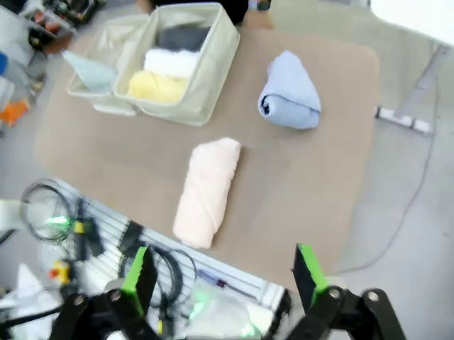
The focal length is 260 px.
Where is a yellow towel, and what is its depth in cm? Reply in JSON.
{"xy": [150, 86], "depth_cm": 59.6}
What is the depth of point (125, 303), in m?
0.09
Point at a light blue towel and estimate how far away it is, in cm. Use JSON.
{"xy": [289, 100], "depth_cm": 41.5}
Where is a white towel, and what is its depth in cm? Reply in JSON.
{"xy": [213, 161], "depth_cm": 52.2}
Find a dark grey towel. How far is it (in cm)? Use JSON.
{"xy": [179, 38], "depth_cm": 60.3}
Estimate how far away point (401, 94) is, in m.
1.26
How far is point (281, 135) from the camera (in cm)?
55.5
